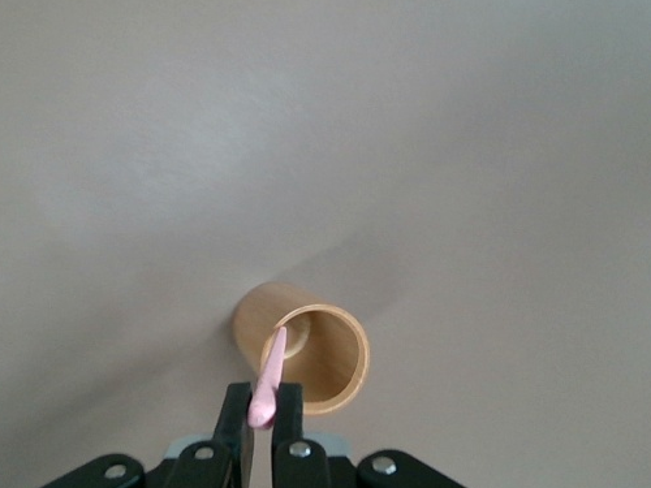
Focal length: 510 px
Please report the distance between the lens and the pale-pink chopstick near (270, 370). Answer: around 7.0 in
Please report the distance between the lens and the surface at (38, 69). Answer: around 15.6 in
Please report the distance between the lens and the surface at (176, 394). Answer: around 17.9 in
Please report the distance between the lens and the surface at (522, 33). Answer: around 21.9 in
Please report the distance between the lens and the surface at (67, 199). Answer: around 16.2 in
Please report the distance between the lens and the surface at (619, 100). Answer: around 23.9 in
